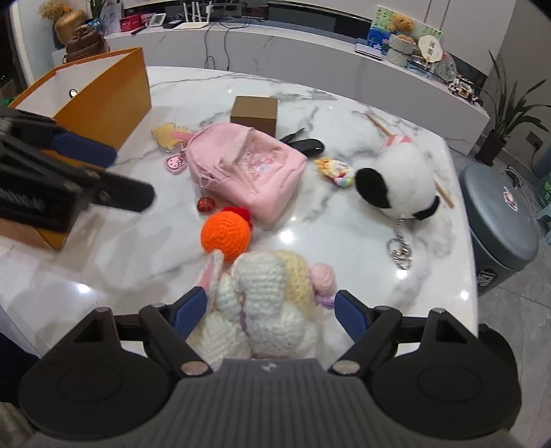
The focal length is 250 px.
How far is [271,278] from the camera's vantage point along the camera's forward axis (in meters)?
0.13

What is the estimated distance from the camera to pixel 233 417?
0.04 m

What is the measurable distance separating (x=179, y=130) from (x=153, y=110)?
0.360 feet

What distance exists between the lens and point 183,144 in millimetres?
307

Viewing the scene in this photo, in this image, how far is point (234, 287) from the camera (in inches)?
5.31

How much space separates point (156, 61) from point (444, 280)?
183.5cm

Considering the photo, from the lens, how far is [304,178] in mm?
300

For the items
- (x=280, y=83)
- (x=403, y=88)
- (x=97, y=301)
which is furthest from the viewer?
(x=403, y=88)

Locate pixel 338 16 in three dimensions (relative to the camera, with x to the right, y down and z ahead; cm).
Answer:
(38.2, -123.3, 104.9)

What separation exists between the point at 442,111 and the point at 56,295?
157.0cm

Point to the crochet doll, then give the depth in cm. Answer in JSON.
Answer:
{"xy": [265, 303], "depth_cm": 12.7}

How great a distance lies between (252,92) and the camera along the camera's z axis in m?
0.42

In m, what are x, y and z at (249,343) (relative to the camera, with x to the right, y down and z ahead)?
(-0.011, 0.060, 0.130)

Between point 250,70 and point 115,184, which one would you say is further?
point 250,70

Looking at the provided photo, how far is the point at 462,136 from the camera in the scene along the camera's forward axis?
1.07 m

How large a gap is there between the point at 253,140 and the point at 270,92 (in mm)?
234

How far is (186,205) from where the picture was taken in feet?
0.86

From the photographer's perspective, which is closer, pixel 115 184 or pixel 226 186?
pixel 115 184

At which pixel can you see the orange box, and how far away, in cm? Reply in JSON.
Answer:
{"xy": [103, 92], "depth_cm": 23.3}
